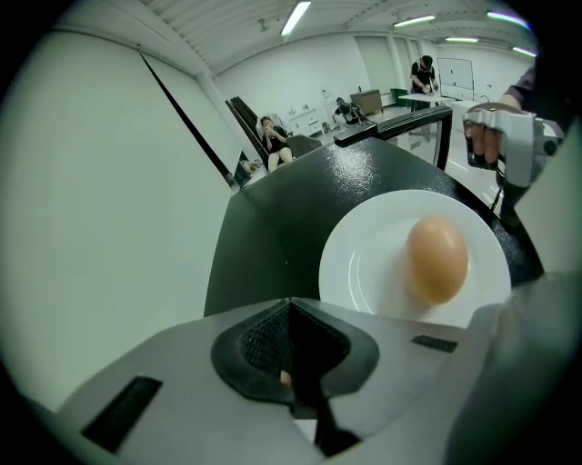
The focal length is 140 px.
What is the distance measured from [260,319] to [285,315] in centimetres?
2.6

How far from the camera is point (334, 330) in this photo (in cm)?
6.2

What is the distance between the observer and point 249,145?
9.248 feet

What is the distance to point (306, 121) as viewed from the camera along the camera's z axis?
338.0cm

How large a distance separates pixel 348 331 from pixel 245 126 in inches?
141.17

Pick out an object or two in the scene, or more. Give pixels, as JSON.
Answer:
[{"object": "plate", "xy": [373, 264]}]

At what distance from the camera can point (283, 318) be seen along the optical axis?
0.09m

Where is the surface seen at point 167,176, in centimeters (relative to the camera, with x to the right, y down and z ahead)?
(-77.4, -34.3, 65.3)

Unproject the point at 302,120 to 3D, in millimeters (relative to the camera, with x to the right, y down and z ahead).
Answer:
(318, -3241, 3349)

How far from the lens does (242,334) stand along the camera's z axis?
2.34 inches

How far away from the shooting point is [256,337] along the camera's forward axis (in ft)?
0.22

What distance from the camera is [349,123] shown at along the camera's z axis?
3010mm

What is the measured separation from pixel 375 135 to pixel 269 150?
252.6cm

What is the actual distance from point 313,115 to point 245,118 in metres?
2.09

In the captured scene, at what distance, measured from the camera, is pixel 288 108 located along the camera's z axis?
3.08 metres
